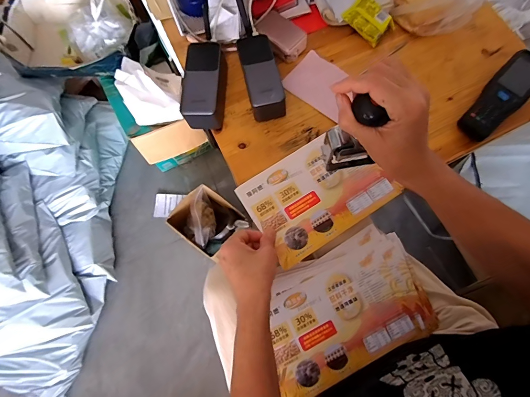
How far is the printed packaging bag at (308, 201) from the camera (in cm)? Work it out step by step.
Endpoints: (280, 263), (401, 187)
Real size ≈ 21.2 cm
Size in pixels = √((401 − 280)² + (263 − 187)²) = 143 px
Focal length ≈ 320 px
Distance = focal length × real size ÷ size in pixels = 320 × 21.2 ÷ 143 = 47.4 cm
